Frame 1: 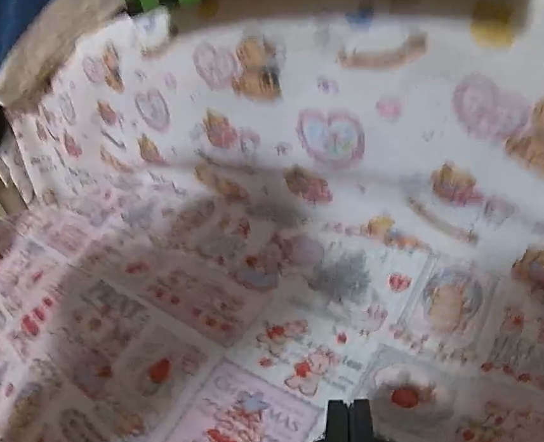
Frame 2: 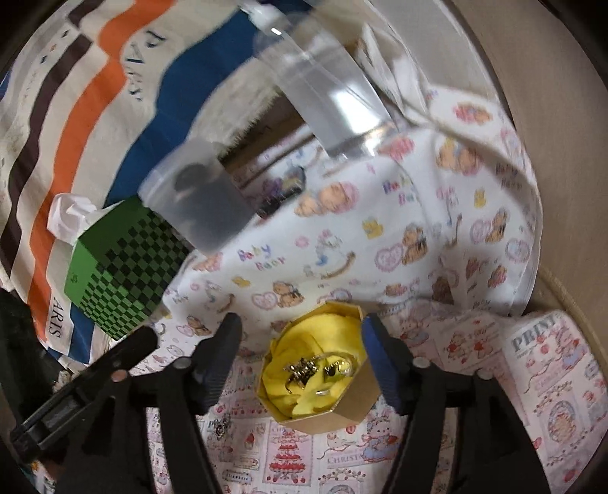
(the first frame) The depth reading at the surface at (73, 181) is forty centimetres.
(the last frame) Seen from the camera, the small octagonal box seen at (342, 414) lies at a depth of thirteen centimetres.
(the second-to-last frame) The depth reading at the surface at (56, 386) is eighteen centimetres.
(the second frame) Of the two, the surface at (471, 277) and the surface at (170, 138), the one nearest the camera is the surface at (471, 277).
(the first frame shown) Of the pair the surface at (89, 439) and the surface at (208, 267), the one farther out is the surface at (208, 267).
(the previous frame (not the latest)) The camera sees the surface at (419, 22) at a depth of twelve centimetres.
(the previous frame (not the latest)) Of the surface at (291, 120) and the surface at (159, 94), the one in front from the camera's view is the surface at (291, 120).
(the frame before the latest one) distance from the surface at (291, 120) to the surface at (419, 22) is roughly eight centimetres
